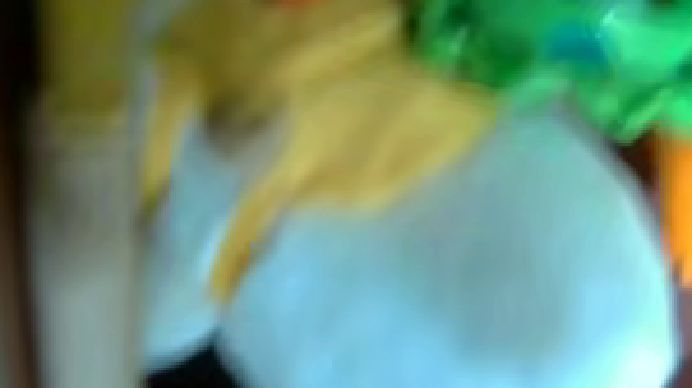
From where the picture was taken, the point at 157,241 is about 12.2 cm away.
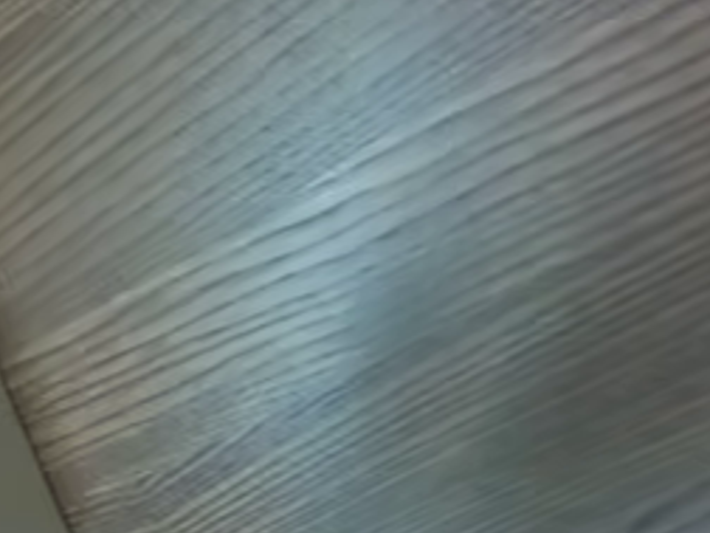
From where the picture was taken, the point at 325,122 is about 36.4 cm away.
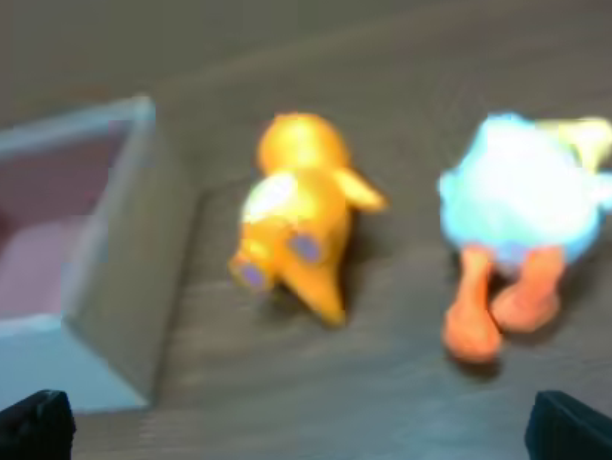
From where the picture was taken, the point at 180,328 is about 31.1 cm away.
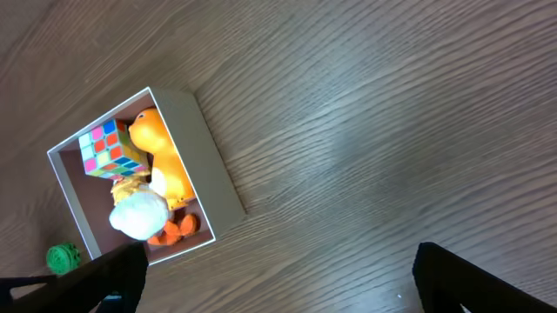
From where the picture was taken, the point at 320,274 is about 38.0 cm away.
